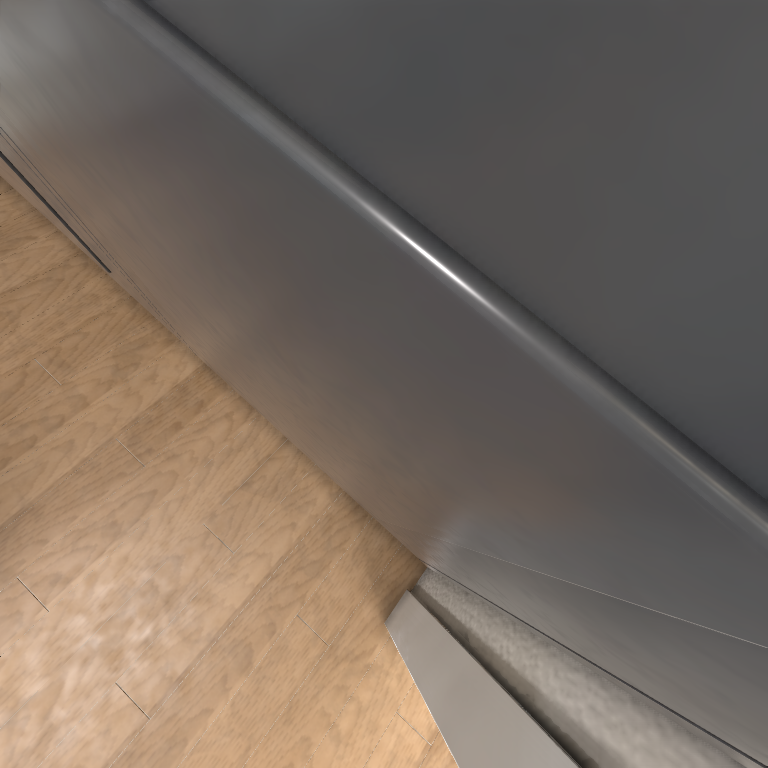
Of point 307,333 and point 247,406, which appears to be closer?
point 307,333

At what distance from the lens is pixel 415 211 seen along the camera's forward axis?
0.232ft

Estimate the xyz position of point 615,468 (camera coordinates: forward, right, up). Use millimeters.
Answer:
(78, 54, -20)

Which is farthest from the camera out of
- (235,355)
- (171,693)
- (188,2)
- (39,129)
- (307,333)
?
(171,693)

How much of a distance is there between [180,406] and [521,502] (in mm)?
937

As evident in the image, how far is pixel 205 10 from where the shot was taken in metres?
0.070

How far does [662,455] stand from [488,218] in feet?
0.192

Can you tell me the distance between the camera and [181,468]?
0.816 metres

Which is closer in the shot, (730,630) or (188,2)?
(188,2)

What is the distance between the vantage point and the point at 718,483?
0.065 m

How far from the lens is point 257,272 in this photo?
140mm

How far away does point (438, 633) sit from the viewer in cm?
57.1

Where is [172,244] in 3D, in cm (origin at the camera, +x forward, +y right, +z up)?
(20.1, -12.8, 8.5)

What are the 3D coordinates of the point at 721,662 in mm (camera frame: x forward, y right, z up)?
(128, 130, -107)

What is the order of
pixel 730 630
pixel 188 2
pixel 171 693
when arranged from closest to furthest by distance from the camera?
pixel 188 2
pixel 730 630
pixel 171 693

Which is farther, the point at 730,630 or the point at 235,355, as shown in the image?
the point at 235,355

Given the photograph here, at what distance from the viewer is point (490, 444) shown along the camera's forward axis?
11.2 centimetres

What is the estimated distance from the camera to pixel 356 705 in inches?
28.57

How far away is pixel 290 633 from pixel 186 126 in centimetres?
92.4

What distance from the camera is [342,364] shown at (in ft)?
0.500

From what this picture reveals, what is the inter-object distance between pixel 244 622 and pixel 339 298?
2.931 ft

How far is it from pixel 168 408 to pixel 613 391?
995 mm

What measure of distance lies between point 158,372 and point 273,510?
47.7 centimetres
